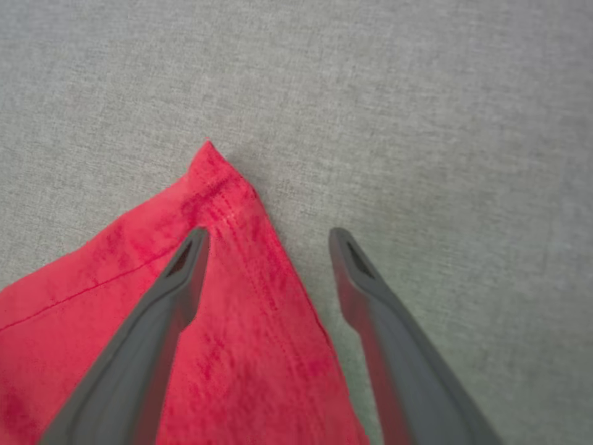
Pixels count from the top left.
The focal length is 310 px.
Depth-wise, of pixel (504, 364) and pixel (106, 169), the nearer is pixel (504, 364).
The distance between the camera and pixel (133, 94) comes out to 150 mm.
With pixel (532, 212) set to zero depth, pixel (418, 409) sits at -70 mm.
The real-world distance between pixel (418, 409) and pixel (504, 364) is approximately 88 mm.
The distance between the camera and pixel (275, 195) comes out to 137 mm.
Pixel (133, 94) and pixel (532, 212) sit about 191 mm from each other.
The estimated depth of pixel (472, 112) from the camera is 136 mm.
